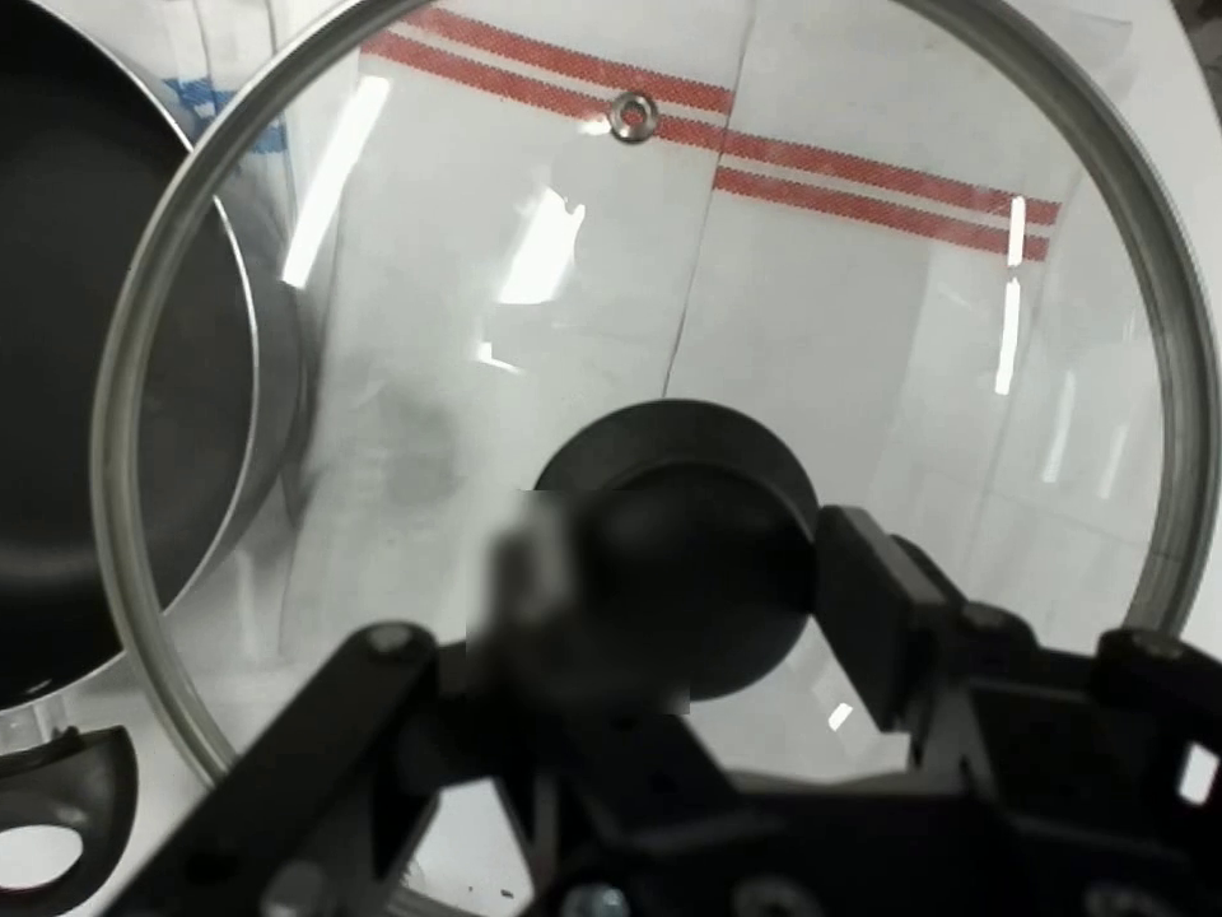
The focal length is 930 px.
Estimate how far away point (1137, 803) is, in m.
0.09
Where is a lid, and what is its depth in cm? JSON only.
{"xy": [794, 212], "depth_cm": 37.7}
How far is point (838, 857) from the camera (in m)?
0.09
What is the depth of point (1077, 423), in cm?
39.7
